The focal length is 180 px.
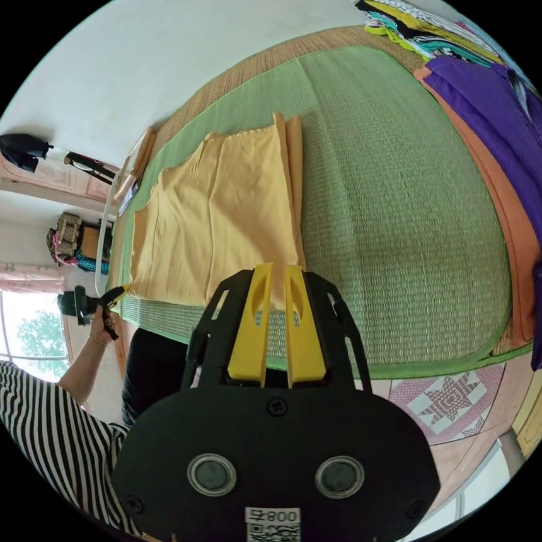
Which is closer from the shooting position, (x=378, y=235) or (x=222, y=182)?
(x=378, y=235)

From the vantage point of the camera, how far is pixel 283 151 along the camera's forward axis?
0.255 metres

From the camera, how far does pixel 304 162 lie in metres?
0.264

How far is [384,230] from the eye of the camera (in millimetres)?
195

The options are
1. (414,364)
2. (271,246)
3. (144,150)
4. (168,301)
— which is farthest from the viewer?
(144,150)

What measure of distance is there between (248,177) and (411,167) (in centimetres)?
28.4

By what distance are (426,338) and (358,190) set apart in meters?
0.215

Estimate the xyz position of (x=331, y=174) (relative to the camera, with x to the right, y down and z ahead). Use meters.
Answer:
(0.091, -0.147, 0.237)

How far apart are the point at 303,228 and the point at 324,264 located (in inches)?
2.52

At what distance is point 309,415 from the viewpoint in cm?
4.2

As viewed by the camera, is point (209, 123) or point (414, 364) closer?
point (414, 364)

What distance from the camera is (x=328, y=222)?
23.6 cm

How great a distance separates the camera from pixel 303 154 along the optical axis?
0.266m

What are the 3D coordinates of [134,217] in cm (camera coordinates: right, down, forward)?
(-56.8, -21.8, 58.6)

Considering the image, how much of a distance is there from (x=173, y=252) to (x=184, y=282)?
0.361ft

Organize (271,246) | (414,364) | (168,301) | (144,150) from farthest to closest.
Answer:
(144,150), (168,301), (271,246), (414,364)

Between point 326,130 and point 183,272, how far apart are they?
0.424 metres

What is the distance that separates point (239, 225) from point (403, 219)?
26.1 centimetres

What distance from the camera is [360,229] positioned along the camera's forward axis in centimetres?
20.8

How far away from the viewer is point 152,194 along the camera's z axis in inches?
22.98

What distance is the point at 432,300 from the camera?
0.155m

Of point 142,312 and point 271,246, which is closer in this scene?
point 271,246

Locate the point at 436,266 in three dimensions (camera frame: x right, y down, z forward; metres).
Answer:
(0.200, -0.005, 0.156)
